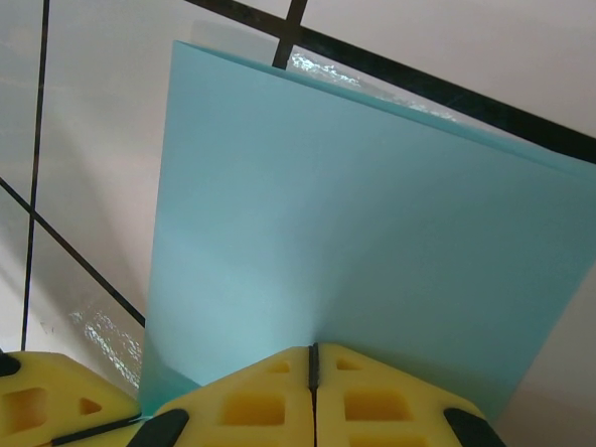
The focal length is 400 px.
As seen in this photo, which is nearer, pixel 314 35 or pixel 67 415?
pixel 314 35

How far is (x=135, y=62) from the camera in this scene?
114 mm

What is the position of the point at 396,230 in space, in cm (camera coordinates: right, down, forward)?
(2.0, 0.1, 7.9)

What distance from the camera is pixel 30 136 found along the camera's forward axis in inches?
6.15

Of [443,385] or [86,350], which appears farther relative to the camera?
[86,350]

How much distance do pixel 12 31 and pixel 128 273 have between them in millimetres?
102

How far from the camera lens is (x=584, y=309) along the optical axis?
2.51 inches

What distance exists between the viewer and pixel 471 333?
0.075m

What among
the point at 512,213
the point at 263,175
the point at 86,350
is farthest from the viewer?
the point at 86,350

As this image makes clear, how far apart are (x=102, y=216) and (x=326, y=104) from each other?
9.5 cm

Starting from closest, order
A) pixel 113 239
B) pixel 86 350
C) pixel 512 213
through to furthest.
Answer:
pixel 512 213
pixel 113 239
pixel 86 350

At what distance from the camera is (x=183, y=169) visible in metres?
0.111

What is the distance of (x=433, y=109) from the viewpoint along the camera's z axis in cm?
7.1

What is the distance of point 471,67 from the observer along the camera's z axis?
0.067 meters

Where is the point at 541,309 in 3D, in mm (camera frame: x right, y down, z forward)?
(42, 15, 67)

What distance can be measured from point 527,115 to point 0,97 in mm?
192

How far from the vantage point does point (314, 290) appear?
0.306ft

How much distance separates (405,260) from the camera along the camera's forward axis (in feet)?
0.261

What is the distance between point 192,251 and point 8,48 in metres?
0.117

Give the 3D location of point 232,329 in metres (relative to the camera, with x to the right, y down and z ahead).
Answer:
(-0.018, 0.030, 0.111)

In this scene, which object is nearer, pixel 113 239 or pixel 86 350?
pixel 113 239

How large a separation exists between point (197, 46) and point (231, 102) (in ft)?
0.058
